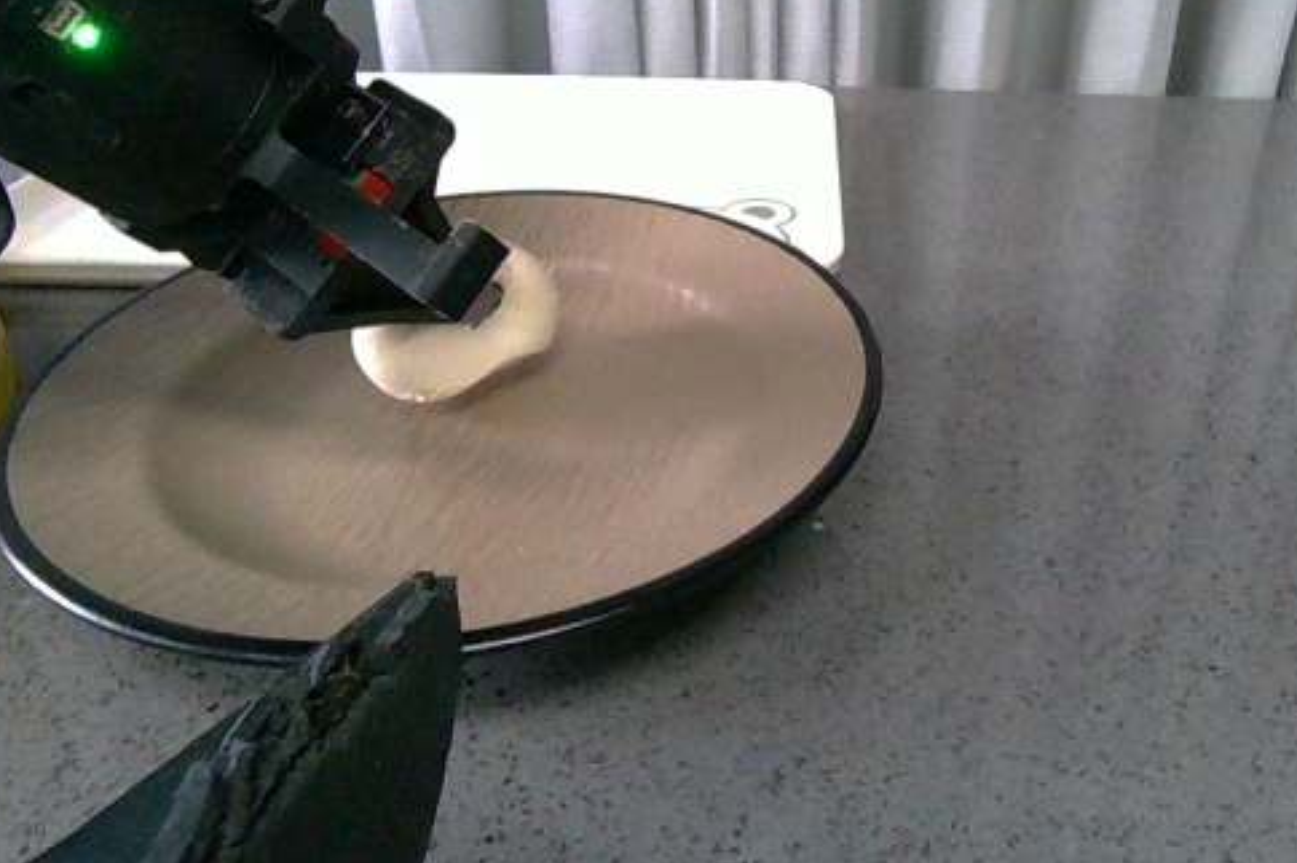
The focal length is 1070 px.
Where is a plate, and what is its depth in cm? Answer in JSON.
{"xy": [210, 489], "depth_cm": 27.1}
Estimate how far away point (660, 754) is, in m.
0.237
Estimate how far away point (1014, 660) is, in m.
0.263
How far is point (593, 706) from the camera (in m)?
0.248
